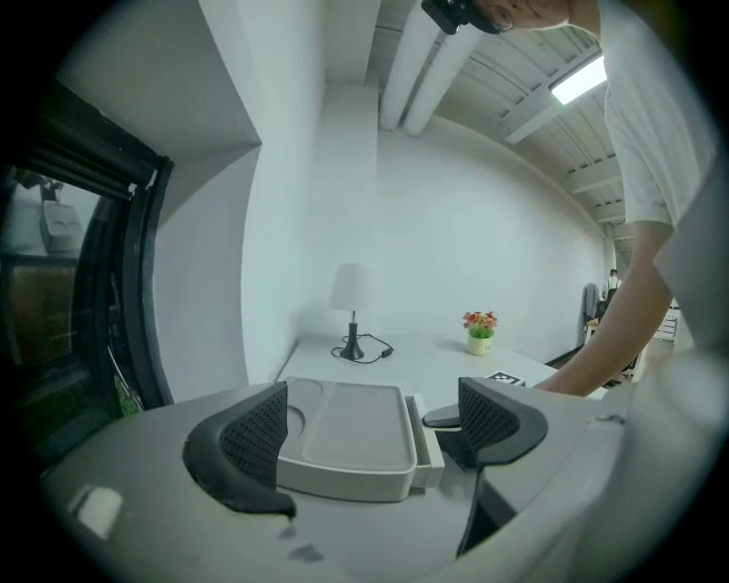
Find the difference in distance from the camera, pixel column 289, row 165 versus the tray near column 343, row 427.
Just about 270 millimetres.
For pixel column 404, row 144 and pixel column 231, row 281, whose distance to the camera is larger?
Pixel column 404, row 144 is farther.
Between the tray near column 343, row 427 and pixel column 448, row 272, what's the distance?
About 1221 millimetres, straight-line.
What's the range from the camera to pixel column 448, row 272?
About 1200 millimetres from the camera.
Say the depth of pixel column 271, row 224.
I'd estimate 428 millimetres.
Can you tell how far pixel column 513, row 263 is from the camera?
That's 1292 millimetres.
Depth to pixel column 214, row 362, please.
Its depth is about 290 millimetres.
